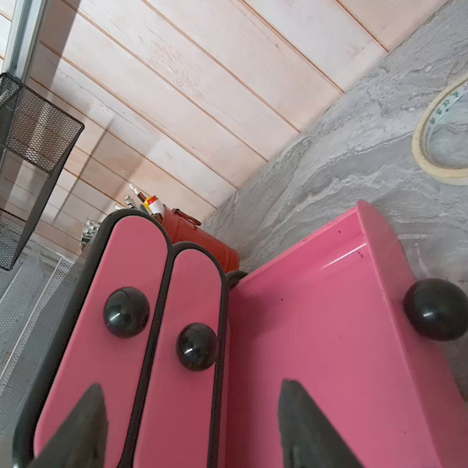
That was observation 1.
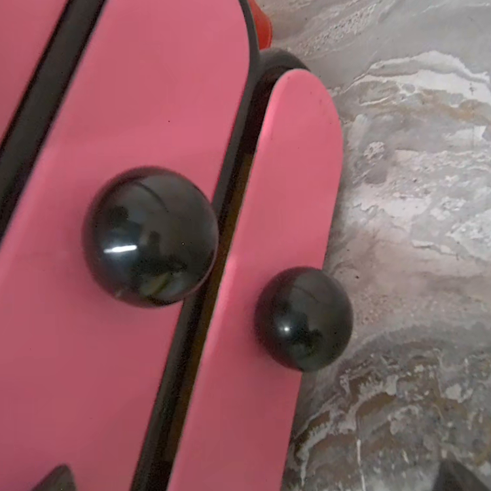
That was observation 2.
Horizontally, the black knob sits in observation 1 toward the left.
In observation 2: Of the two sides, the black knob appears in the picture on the left.
